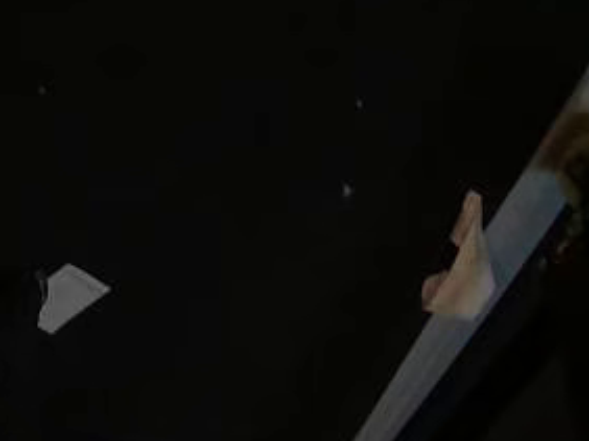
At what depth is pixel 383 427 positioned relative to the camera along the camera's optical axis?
0.89 m

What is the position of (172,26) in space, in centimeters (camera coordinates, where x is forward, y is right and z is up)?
(55.7, -8.2, 12.9)

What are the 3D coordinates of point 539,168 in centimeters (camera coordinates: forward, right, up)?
(69.8, 19.4, 4.2)

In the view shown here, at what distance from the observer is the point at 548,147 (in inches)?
26.95

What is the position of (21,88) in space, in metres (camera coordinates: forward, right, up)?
(0.569, -0.187, 0.090)

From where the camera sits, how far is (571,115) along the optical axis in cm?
66.8

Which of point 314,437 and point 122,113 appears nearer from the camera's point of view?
point 122,113

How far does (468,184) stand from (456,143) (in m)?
0.05

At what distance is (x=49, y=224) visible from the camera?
64.6 centimetres

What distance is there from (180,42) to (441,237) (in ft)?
0.95

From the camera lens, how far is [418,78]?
62.1 cm

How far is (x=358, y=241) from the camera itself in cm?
71.8

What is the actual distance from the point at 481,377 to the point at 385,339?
0.09 meters

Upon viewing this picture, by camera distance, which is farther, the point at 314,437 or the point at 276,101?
the point at 314,437

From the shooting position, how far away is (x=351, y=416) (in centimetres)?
87.7

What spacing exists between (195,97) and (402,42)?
14.9cm

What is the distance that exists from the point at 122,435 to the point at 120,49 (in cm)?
42.5

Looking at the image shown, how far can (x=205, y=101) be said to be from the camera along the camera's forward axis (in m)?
0.60

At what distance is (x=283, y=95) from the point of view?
1.991 ft

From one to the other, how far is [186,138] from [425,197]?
0.670ft
